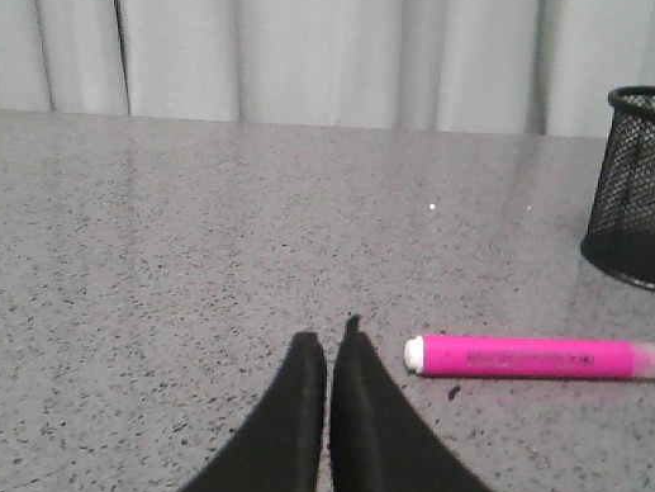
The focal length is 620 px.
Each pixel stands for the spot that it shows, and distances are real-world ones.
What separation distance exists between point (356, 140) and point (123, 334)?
345 mm

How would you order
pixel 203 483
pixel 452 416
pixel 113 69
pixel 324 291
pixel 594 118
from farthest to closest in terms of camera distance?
pixel 594 118
pixel 113 69
pixel 324 291
pixel 452 416
pixel 203 483

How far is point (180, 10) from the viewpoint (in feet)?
1.83

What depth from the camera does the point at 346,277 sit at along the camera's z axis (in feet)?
1.12

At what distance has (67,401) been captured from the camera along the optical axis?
0.24 m

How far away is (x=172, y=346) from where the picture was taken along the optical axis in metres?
0.28

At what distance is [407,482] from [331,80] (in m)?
0.56

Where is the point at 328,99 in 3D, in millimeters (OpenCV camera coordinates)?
(1, -145, 611)

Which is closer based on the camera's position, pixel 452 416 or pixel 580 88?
pixel 452 416

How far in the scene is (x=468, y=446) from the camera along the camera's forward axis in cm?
23.6

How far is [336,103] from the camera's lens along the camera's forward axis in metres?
0.60

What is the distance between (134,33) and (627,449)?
51.2 cm

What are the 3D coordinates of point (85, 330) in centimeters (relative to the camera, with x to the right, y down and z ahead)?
(-10.8, 3.7, 28.6)

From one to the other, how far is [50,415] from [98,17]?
428 millimetres

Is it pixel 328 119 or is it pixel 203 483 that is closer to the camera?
pixel 203 483

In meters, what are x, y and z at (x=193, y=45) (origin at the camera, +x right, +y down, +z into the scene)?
(-0.125, -0.187, 0.573)

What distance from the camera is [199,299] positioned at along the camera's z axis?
0.31 m

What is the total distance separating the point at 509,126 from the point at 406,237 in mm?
301

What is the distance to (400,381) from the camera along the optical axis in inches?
10.51

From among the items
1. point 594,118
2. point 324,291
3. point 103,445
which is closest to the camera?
point 103,445

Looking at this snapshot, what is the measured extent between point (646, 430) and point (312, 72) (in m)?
0.45

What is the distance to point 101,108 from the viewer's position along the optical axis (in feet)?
1.96

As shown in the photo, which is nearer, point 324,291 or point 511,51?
point 324,291
